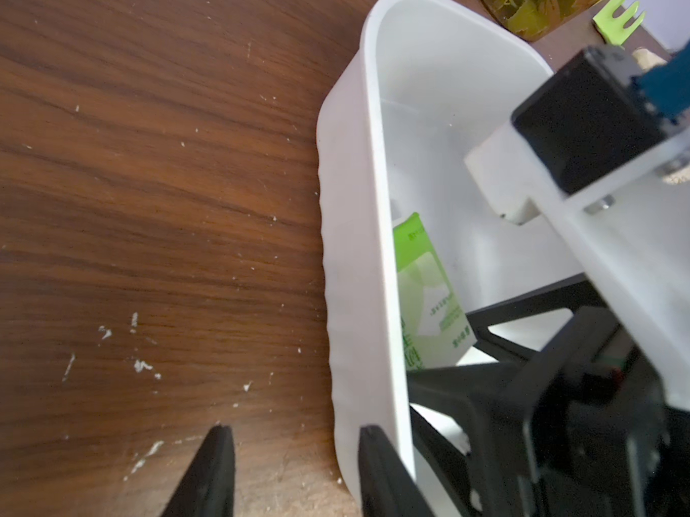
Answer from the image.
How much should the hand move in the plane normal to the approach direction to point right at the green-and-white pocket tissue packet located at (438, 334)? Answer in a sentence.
Shift 6.6cm right and 2.9cm down.
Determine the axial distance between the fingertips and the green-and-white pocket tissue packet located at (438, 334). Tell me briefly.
Approx. 7.0cm.
